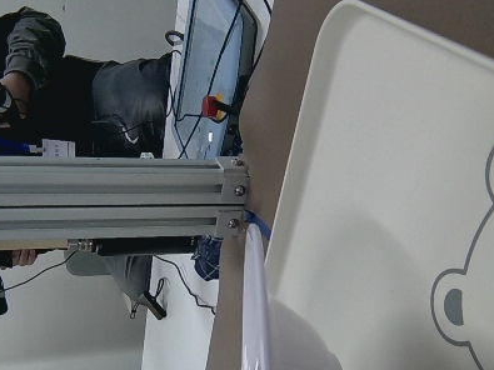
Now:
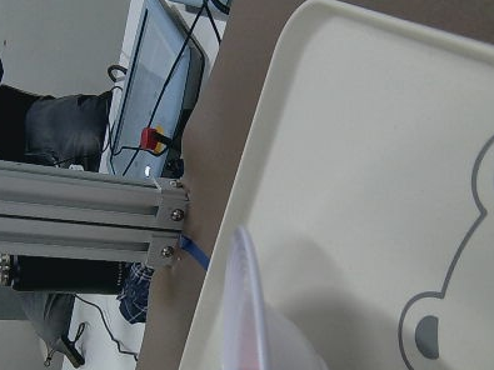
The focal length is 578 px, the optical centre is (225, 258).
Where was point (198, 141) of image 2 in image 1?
[254, 122]
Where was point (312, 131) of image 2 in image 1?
[352, 120]
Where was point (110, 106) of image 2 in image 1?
[170, 70]
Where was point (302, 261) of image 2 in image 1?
[349, 237]
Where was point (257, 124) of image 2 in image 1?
[304, 112]
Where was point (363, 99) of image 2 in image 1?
[395, 93]
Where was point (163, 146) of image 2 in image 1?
[223, 114]
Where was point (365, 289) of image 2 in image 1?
[403, 264]
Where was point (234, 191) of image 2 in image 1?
[288, 173]
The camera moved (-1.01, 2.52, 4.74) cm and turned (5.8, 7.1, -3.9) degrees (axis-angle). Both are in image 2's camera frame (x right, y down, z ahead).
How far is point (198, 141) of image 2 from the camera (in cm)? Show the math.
Match in image 1: (254, 122)
Lens distortion: small
With the camera's turn undone = (254, 122) rotated by (-5.8, -7.1, 3.9) degrees = (189, 182)
Disparity in y = 182 - 141 = 41 px
Pixels from centre = 182 - 258 = -76 px
Depth = (focal length * move down - pixels from centre * move ahead) / disparity = (578 * 2.52 - (-76) * 4.74) / 41 = (1456.56 - (-360.24)) / 41 = 1816.8 / 41 = 44.3 cm
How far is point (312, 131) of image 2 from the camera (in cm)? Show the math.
Match in image 1: (352, 120)
Lens distortion: small
With the camera's turn undone = (352, 120) rotated by (-5.8, -7.1, 3.9) degrees = (284, 189)
Disparity in y = 189 - 131 = 58 px
Pixels from centre = 189 - 258 = -69 px
Depth = (focal length * move down - pixels from centre * move ahead) / disparity = (578 * 2.52 - (-69) * 4.74) / 58 = (1456.56 - (-327.06)) / 58 = 1783.62 / 58 = 30.8 cm
